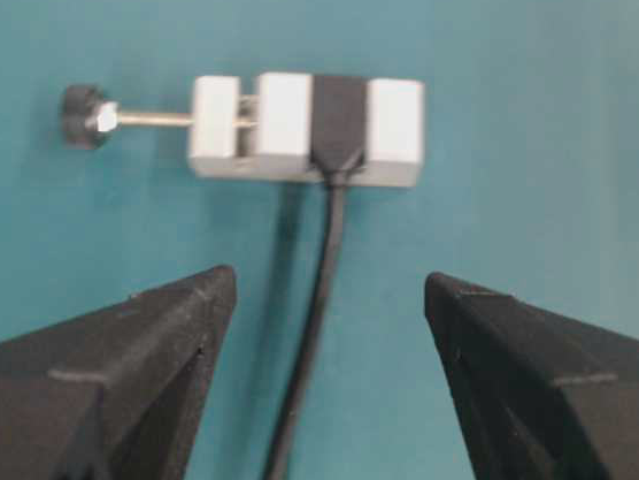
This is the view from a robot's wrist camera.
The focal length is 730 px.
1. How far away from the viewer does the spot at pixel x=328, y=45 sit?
22.6 cm
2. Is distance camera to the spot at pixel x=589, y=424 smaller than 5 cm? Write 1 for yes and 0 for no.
0
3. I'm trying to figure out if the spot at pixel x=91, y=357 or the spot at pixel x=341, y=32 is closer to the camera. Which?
the spot at pixel x=91, y=357
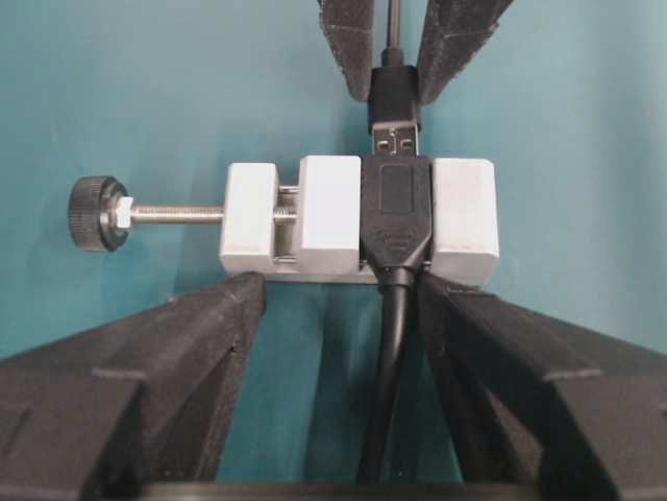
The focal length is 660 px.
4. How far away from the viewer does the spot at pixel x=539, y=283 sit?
16.1 cm
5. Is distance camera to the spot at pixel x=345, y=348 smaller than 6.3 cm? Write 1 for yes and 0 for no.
0
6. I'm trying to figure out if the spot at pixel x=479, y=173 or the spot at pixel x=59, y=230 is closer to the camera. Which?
the spot at pixel x=479, y=173
